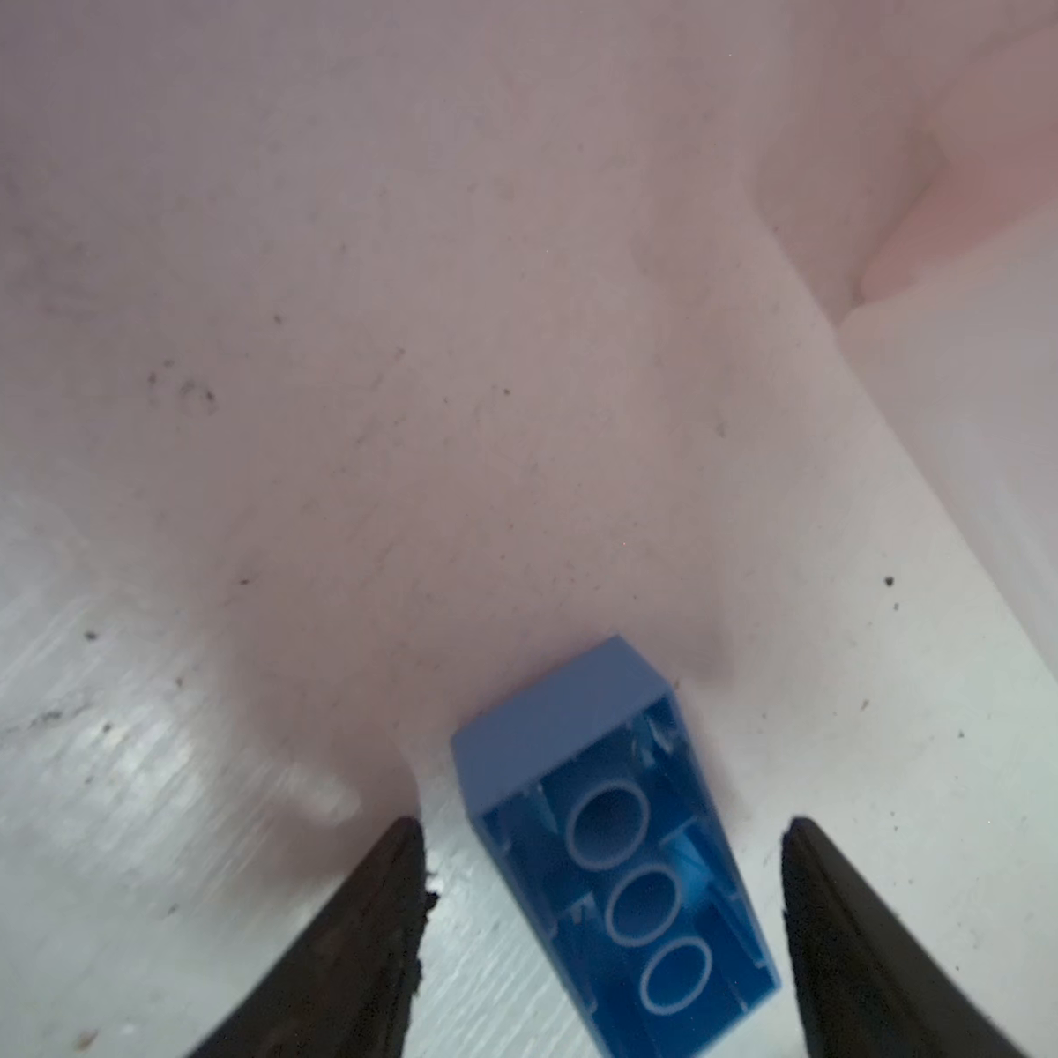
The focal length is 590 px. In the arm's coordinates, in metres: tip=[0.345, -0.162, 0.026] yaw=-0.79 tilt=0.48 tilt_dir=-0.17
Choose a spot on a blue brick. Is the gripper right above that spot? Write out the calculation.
Blue brick: at (577, 765)
Where the gripper would land: (598, 862)
Gap right in the picture ≈ -0.005 m
Gap up in the picture ≈ 0.019 m
Picture right, in the arm's axes = (cos(yaw), sin(yaw)) = (cos(-0.79), sin(-0.79)) = (0.704, -0.710)
Picture up, in the arm's axes = (-sin(yaw), cos(yaw)) = (0.710, 0.704)
Move = gap right * picture right + gap up * picture up = -0.005 * (0.704, -0.710) + 0.019 * (0.710, 0.704) = (0.010, 0.017) m
New position = tip + move = (0.345, -0.162) + (0.010, 0.017) = (0.355, -0.145) m
Length of the move = sqrt(0.010^2 + 0.017^2) = 0.01972 m
Lined up (within 0.02 m)? 0.01972 < 0.02, so yes
